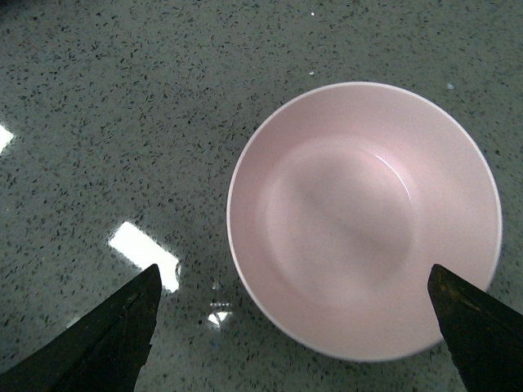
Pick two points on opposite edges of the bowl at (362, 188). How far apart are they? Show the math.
True size ~ 12.2 cm
Opposite edges: (271, 321), (452, 118)
Size in the image = sqrt((452 - 271)**2 + (321 - 118)**2) = 272 px
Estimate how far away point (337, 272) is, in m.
0.17
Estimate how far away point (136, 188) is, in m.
0.18
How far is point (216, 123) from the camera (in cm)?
18.4
